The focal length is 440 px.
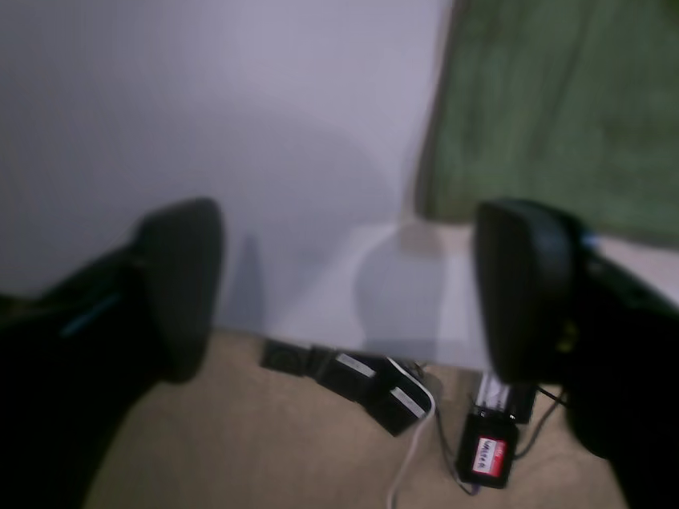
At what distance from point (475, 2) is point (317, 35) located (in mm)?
49

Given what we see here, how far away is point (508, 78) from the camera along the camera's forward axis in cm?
13.1

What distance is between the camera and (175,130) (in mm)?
139

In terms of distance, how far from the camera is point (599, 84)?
0.427 ft

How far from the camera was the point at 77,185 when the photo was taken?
142mm

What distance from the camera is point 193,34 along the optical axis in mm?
135

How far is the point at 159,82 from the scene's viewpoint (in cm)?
13.7

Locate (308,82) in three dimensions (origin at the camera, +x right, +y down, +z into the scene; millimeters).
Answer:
(-10, -54, 135)

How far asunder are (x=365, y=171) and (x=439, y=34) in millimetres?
48

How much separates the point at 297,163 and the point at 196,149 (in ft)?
0.106

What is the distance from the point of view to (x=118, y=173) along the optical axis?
0.141 meters

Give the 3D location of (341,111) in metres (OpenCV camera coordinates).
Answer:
(0.001, -0.045, 0.136)

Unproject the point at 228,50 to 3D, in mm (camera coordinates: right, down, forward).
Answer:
(-34, -63, 135)

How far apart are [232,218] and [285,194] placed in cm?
1.9

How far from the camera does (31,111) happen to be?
0.140 metres

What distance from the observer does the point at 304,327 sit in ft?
0.471

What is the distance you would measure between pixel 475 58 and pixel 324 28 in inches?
1.87

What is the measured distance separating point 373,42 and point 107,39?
3.25 inches
